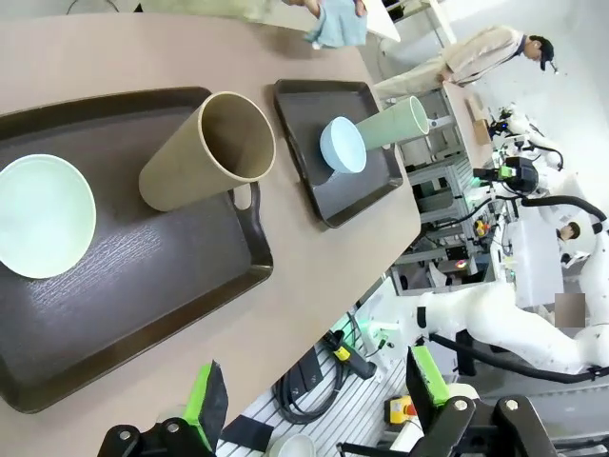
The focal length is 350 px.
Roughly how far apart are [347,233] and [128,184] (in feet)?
1.722

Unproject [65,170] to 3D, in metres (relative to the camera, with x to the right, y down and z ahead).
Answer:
(-0.232, -0.064, 0.282)

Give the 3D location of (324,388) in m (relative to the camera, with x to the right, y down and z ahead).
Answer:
(0.062, 0.401, 0.845)

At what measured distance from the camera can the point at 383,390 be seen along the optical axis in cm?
105.5

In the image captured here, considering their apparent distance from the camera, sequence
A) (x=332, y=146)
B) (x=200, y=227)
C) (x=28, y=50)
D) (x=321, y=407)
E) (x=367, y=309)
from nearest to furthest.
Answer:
1. (x=28, y=50)
2. (x=200, y=227)
3. (x=332, y=146)
4. (x=321, y=407)
5. (x=367, y=309)

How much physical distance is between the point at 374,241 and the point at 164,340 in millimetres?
642

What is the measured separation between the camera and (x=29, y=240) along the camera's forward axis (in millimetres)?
256

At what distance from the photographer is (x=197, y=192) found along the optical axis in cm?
34.2

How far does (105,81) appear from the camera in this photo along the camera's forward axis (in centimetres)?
36.5

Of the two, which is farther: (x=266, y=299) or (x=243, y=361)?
(x=266, y=299)

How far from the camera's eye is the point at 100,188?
35.1 centimetres

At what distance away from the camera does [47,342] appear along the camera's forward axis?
0.891 ft

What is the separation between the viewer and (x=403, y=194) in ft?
3.544

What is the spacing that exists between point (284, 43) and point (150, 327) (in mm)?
669

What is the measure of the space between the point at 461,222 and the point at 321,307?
6.068ft

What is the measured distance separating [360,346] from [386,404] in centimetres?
32.6

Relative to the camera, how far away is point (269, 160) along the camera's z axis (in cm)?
34.3

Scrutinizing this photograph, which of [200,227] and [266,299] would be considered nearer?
[200,227]

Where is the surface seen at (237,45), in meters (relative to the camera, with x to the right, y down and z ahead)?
(-0.120, -0.363, 0.583)

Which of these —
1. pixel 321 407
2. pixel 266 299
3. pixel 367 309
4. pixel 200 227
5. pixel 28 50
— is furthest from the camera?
pixel 367 309

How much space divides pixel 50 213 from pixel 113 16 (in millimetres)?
309

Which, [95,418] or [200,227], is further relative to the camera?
[200,227]

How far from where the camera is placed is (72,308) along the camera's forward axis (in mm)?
303
